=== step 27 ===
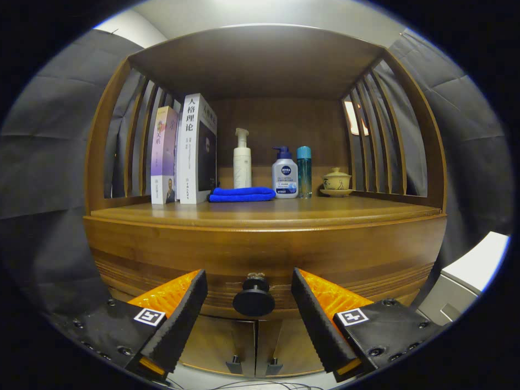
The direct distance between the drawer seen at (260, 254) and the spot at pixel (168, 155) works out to 29.9 centimeters.
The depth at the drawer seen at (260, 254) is 17.0 centimeters.
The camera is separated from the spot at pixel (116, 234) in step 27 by 17.9 centimeters.
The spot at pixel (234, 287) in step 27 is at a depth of 17.1 centimeters.
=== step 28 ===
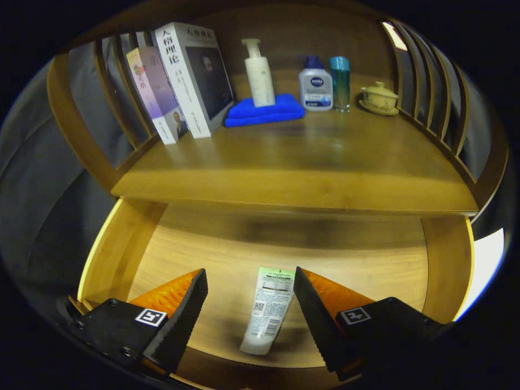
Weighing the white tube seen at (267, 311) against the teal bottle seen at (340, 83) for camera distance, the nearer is the white tube.
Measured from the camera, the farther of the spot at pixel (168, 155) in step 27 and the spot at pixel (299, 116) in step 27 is the spot at pixel (299, 116) in step 27.
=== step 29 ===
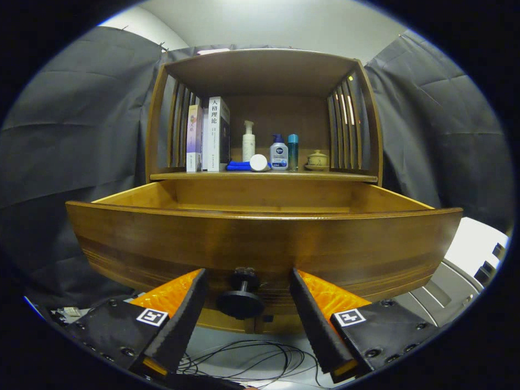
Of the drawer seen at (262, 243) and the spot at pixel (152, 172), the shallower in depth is the drawer seen at (262, 243).
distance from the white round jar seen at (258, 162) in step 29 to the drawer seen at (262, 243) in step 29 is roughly 26.6 centimeters
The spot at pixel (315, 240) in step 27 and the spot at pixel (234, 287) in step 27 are 10.5 centimeters apart.
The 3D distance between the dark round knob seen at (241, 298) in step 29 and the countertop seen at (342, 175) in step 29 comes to 34.1 centimeters.
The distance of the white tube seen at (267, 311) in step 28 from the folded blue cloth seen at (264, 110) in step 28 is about 33.7 centimeters.
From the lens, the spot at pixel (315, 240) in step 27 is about 16.8 centimeters away.
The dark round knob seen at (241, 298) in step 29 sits 11.1 centimeters from the camera.
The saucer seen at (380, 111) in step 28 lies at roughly 26.1 centimeters from the camera.
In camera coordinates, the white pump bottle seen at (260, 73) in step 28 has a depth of 25.3 centimeters.
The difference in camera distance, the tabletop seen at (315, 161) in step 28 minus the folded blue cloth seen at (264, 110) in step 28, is -8.0 centimeters.
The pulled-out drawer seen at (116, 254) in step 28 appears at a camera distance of 20.8 centimeters.
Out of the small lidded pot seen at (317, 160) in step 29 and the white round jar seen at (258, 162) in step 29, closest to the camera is the white round jar.
